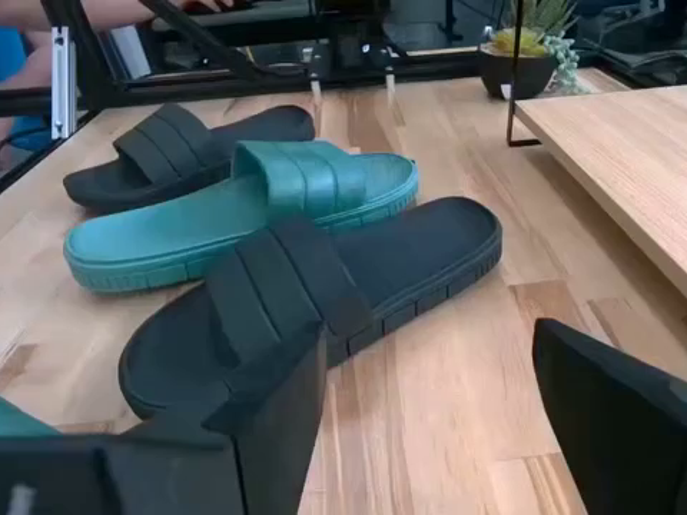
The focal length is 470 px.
Aligning the TCP with the black slide located at (311, 292) requires a shift to the left.
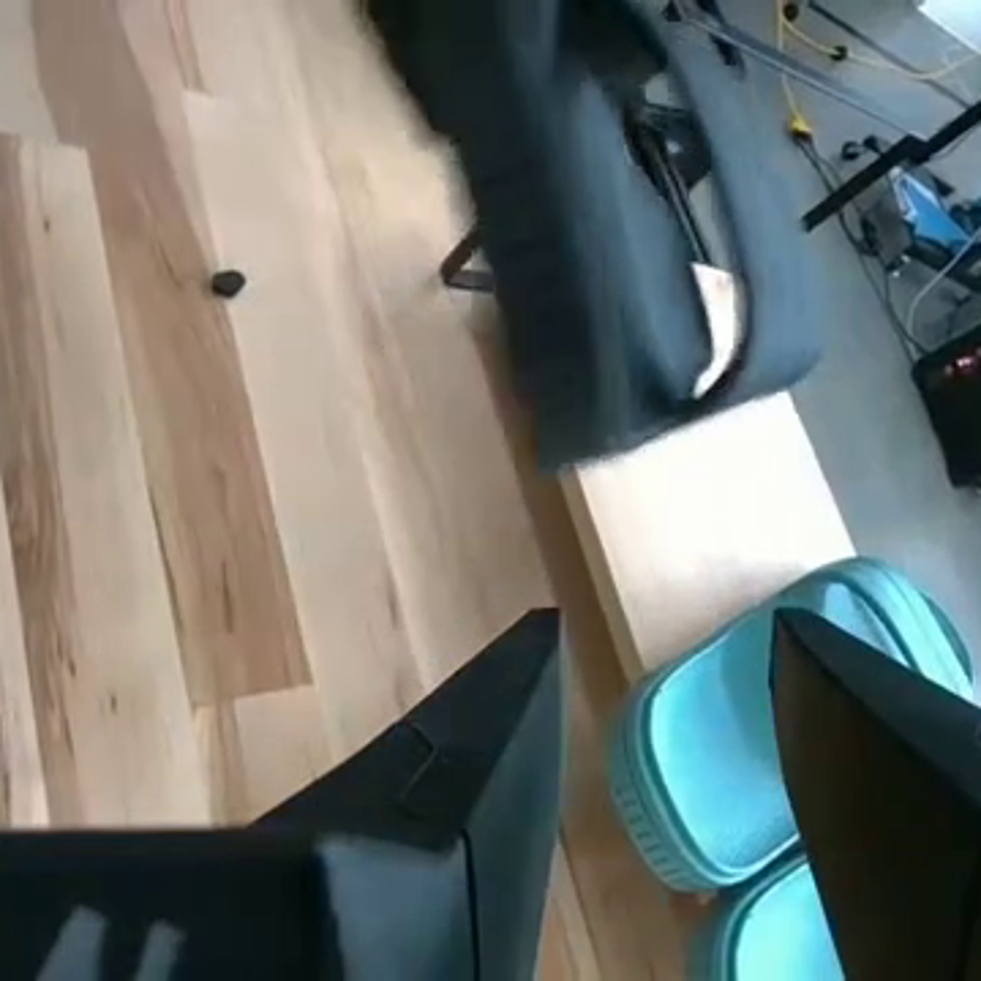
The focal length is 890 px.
Aligning the TCP with the teal slides located at (720, 742) requires a shift to the right.
